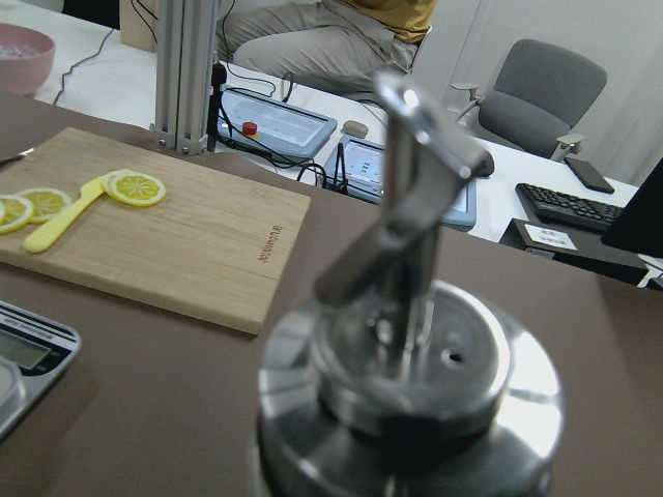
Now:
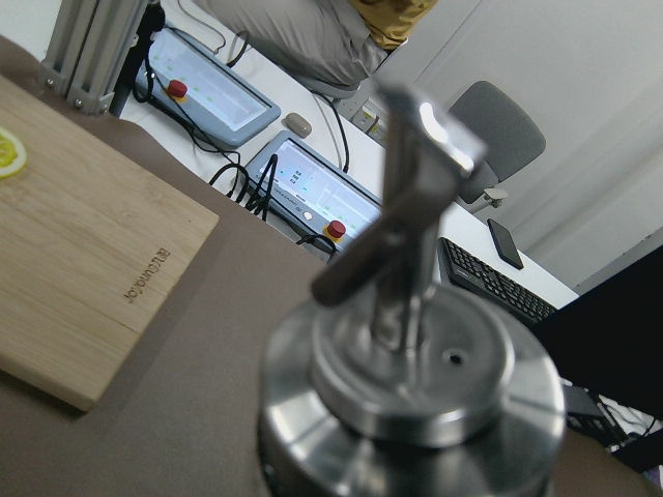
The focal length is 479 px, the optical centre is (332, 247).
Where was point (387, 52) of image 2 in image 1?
[416, 44]
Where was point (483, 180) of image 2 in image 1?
[554, 130]
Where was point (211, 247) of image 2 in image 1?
[311, 221]
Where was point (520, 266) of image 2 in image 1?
[611, 191]
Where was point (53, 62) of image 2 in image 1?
[161, 126]
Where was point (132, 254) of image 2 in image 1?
[255, 232]
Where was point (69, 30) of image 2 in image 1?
[166, 96]
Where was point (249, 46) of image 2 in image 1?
[295, 83]
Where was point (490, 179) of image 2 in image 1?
[561, 128]
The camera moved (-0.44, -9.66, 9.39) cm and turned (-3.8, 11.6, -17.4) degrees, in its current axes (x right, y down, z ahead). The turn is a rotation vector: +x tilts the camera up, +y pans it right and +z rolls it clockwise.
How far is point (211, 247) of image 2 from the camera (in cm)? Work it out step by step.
Match in image 1: (311, 221)
Lens distortion: small
Corrected for the turn = (311, 221) rotated by (3.8, -11.6, 17.4) degrees = (227, 168)
Shift in y = 168 − 247 = -79 px
Pixels from centre = 168 − 247 = -79 px
Depth = (focal length × move down − pixels from centre × move ahead) / shift = (479 × (-9.66) − (-79) × 9.39) / (-79) = (-4627.14 − (-741.81)) / (-79) = -3885.33 / (-79) = 49.2 cm
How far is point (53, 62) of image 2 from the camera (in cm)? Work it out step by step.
Match in image 1: (161, 126)
Lens distortion: small
Corrected for the turn = (161, 126) rotated by (3.8, -11.6, 17.4) degrees = (94, 12)
Shift in y = 12 − 62 = -50 px
Pixels from centre = 12 − 247 = -235 px
Depth = (focal length × move down − pixels from centre × move ahead) / shift = (479 × (-9.66) − (-235) × 9.39) / (-50) = (-4627.14 − (-2206.65)) / (-50) = -2420.49 / (-50) = 48.4 cm
